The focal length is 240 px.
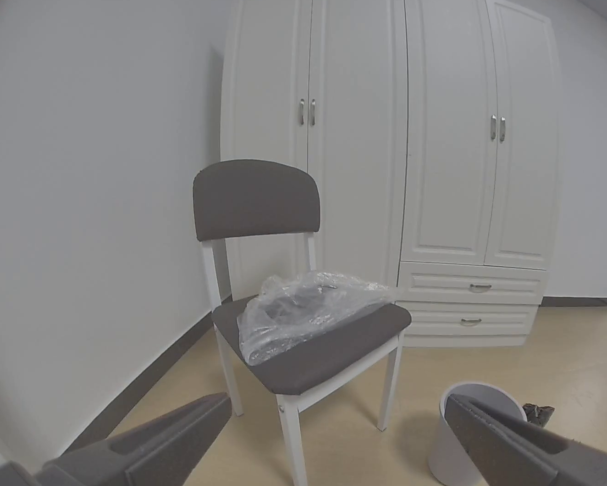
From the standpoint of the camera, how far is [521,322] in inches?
33.85

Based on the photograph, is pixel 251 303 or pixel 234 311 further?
pixel 234 311

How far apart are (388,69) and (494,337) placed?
135.0 centimetres

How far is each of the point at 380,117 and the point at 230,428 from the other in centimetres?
126.1

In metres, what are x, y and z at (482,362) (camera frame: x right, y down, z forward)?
(0.836, 0.542, 0.826)

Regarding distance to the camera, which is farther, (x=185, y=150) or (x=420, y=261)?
(x=185, y=150)

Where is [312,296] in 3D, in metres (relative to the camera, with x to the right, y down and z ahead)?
(0.019, 0.123, 0.537)

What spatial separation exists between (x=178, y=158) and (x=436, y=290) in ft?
4.424

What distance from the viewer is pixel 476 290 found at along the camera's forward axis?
89.2 centimetres

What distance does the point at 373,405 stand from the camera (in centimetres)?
69.5

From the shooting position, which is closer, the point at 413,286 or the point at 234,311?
the point at 234,311

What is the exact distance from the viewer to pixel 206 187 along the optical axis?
0.568 meters

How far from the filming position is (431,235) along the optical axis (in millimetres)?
913

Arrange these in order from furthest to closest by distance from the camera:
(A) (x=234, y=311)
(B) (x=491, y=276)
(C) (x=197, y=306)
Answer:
1. (C) (x=197, y=306)
2. (B) (x=491, y=276)
3. (A) (x=234, y=311)

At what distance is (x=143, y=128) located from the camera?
2.760 ft

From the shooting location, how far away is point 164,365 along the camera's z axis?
0.902 meters

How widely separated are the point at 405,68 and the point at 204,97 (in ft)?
3.396

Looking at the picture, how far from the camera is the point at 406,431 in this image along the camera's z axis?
56.4cm

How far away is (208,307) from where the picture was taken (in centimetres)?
131.0

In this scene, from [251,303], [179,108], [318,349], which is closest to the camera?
[318,349]

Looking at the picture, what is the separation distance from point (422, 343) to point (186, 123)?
1.608 meters

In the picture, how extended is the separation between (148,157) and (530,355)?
79.34 inches

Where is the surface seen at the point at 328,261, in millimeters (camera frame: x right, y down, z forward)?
(108, 81, 1031)
